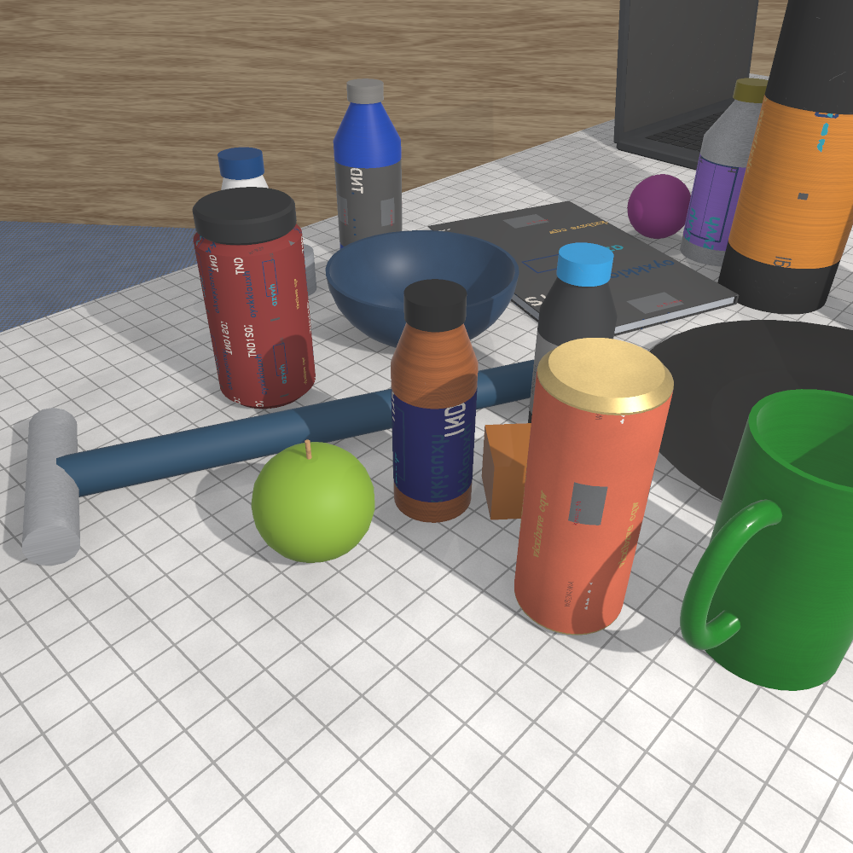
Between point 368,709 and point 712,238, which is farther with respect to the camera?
point 712,238

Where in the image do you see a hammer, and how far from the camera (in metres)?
(194, 453), 0.439 metres

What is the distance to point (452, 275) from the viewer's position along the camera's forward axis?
62.6 centimetres

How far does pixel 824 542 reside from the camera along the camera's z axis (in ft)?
0.936

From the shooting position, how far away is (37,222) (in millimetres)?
3262

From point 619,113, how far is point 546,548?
0.795 metres

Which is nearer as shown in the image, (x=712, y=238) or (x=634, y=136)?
(x=712, y=238)

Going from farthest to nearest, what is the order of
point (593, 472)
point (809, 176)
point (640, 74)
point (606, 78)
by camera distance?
point (606, 78)
point (640, 74)
point (809, 176)
point (593, 472)

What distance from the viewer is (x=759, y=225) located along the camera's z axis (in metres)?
0.597

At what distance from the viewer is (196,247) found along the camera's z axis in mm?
451

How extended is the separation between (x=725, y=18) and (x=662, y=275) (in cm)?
61.9

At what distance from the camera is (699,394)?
0.513m

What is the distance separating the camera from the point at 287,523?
362mm

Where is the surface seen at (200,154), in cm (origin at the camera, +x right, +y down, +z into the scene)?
(-89.9, -107.9, 303.2)

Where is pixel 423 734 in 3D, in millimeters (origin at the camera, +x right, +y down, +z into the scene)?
(-1, 128, 318)

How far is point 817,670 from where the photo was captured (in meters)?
0.328

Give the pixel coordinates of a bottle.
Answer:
(433, 403)

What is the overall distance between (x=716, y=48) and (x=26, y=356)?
38.53 inches

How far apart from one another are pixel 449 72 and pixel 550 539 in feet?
9.159
